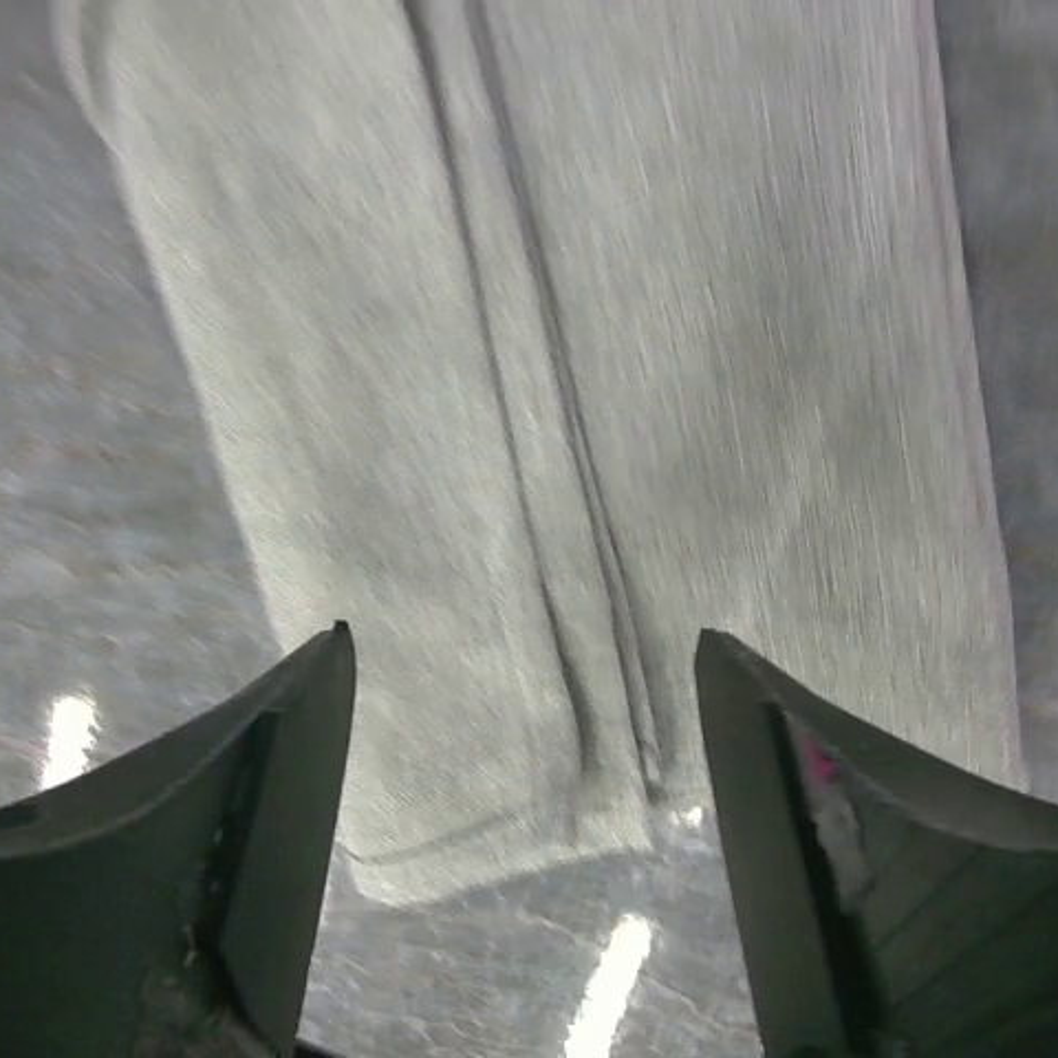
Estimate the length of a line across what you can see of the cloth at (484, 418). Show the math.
Actual size: about 17.4 cm
Edge pixels: (216, 454), (972, 355)
Apparent size = sqrt((972 - 216)^2 + (454 - 355)^2) = 762 px
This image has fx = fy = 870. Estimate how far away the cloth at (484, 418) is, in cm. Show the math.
Depth = focal length * actual size / apparent size = 870 * 17.4 / 762 = 19.9 cm
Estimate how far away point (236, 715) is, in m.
0.10
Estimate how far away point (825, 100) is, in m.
0.17
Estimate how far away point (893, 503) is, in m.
0.18
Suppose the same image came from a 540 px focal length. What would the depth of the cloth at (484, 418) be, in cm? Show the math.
Depth = focal length * actual size / apparent size = 540 * 17.4 / 762 = 12.3 cm
